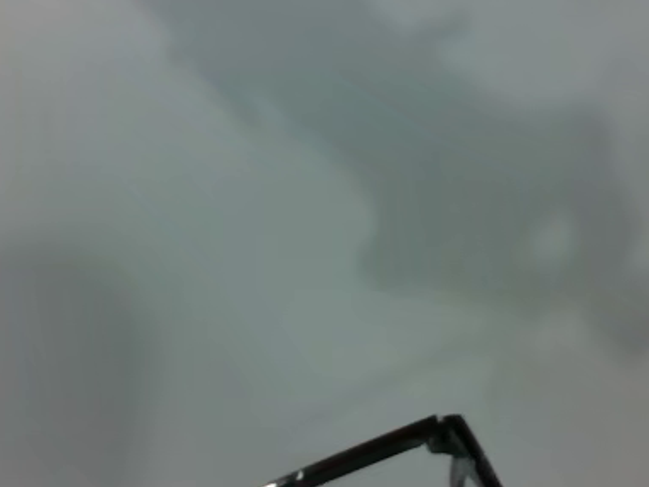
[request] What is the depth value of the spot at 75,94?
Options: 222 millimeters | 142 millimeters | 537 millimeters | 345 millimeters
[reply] 345 millimeters
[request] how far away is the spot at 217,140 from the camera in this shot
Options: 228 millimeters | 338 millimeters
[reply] 338 millimeters
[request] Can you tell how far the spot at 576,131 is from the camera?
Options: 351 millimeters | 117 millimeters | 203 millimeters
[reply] 351 millimeters
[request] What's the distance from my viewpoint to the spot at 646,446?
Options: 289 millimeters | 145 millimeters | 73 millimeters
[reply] 289 millimeters
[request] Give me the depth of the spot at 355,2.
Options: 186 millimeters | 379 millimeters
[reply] 379 millimeters
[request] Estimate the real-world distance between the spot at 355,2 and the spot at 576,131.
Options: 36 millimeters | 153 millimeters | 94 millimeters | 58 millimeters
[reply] 94 millimeters
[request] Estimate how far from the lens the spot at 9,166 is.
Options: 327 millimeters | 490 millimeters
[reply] 327 millimeters
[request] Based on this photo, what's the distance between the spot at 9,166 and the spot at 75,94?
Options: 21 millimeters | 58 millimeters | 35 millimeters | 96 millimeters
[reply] 35 millimeters
